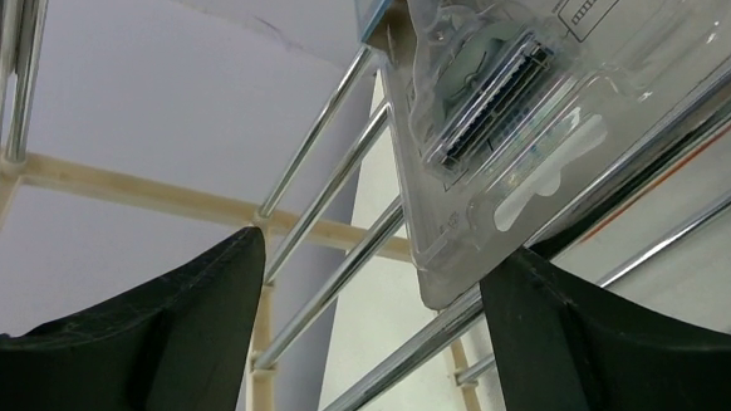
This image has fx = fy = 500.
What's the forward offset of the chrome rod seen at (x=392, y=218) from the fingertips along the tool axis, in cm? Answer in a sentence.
The remaining forward travel before the fingers are even with the chrome rod seen at (x=392, y=218) is 4 cm.
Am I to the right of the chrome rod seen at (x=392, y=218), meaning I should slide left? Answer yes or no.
No.
